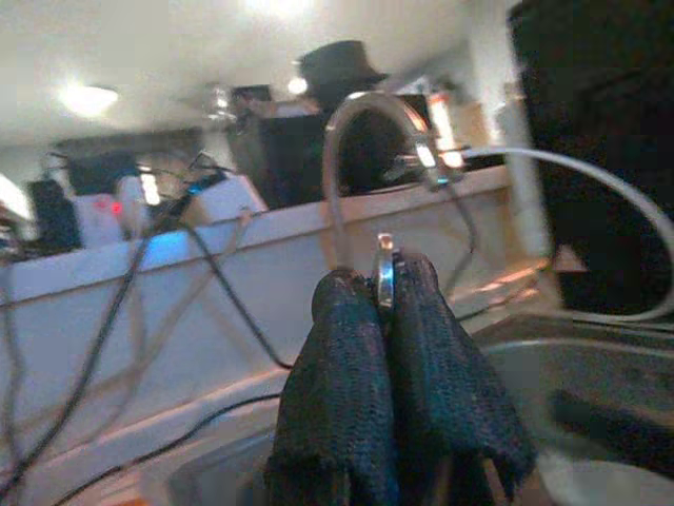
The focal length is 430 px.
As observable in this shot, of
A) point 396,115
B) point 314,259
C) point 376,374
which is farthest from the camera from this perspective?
point 314,259

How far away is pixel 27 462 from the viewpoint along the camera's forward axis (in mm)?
391

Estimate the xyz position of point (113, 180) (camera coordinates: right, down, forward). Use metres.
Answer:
(-0.267, -0.088, 0.496)

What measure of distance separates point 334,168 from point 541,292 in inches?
16.36

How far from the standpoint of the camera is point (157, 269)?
0.47 metres

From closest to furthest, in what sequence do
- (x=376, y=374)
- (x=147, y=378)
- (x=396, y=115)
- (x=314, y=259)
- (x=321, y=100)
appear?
(x=376, y=374)
(x=396, y=115)
(x=147, y=378)
(x=314, y=259)
(x=321, y=100)

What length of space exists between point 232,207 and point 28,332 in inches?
9.13

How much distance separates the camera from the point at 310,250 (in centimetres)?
56.2

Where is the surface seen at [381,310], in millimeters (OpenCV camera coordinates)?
(8, 11, 83)

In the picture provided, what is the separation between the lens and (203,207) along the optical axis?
1.560ft

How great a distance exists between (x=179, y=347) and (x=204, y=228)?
0.454 ft

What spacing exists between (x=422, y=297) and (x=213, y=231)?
0.43 metres

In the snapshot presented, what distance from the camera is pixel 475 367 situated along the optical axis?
6.6 centimetres

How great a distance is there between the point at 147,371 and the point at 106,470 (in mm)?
102

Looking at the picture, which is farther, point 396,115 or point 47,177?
point 47,177

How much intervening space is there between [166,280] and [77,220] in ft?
0.43

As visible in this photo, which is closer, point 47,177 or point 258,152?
point 47,177

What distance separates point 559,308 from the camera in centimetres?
63.4

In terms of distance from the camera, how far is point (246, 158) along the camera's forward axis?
2.291 feet

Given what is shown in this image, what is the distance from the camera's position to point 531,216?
64.0 cm

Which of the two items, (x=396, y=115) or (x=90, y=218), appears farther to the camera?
(x=90, y=218)

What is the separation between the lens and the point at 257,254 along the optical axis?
0.53 meters

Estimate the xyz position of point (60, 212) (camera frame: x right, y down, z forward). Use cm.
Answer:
(-32.0, -5.0, 48.1)
